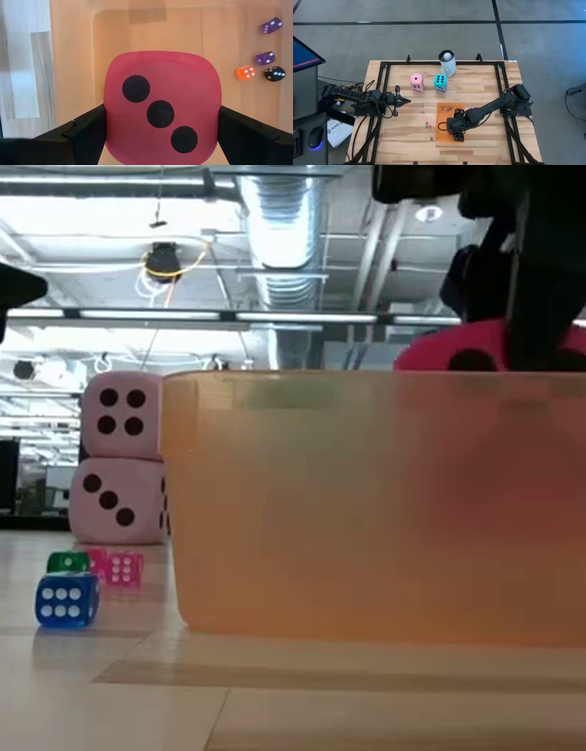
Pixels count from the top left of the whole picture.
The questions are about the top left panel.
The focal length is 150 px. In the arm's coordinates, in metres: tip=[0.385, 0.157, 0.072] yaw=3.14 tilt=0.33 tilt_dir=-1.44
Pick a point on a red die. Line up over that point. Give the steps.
Red die: pixel (162, 105)
Going straight down, the gripper lands at: (161, 108)
Error right in the image ≈ 0.000 m
Error up in the image ≈ 0.006 m
Image right, in the arm's axes = (cos(yaw), sin(yaw)) = (cos(3.14), sin(3.14)) = (-1.000, 0.002)
Image up, in the arm's axes = (-sin(yaw), cos(yaw)) = (-0.002, -1.000)
Move = error right · image right + error up · image up = 0.000 · (-1.000, 0.002) + 0.006 · (-0.002, -1.000) = (0.000, -0.006) m
Target = tip + move = (0.385, 0.157) + (0.000, -0.006) = (0.385, 0.151) m
Length of the move = √(0.000² + (-0.006)²) = 0.006 m
Already lined up (within 0.02 m)? 0.006 < 0.02, so yes
